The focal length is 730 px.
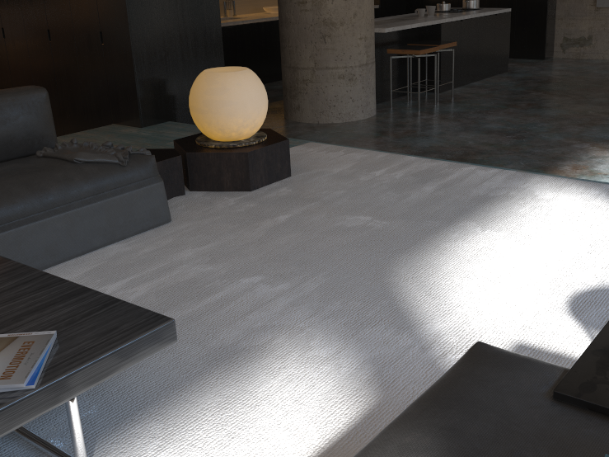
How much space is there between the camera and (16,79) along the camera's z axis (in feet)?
22.9

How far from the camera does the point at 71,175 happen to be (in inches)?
130

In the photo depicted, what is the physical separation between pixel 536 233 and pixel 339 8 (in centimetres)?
497

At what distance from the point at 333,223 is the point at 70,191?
122 cm

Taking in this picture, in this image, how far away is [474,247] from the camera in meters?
3.20

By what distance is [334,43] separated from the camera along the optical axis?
25.5 feet

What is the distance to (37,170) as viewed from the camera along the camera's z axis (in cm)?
330

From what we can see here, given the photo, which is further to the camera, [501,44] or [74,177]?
[501,44]

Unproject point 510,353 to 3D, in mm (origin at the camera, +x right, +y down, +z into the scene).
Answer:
(462, 280, 1626)

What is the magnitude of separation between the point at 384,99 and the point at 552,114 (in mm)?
2124

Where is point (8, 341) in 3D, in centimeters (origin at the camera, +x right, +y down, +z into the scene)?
(-74, 28, 189)

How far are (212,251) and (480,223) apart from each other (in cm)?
128

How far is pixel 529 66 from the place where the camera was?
37.9 feet

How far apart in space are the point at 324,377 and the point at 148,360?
1.93 feet

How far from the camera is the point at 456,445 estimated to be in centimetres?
131

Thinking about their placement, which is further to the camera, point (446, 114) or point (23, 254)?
point (446, 114)

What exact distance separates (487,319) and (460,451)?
1326mm

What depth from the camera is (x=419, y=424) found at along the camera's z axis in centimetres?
140

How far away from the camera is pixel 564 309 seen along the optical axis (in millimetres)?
2604

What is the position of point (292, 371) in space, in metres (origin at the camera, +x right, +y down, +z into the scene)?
(-0.04, 0.45, 2.32)

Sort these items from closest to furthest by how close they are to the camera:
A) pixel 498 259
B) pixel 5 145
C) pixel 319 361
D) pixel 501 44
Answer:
pixel 319 361
pixel 498 259
pixel 5 145
pixel 501 44

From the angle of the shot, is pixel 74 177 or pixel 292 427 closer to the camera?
pixel 292 427

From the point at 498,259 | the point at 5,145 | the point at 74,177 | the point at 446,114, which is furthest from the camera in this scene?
the point at 446,114
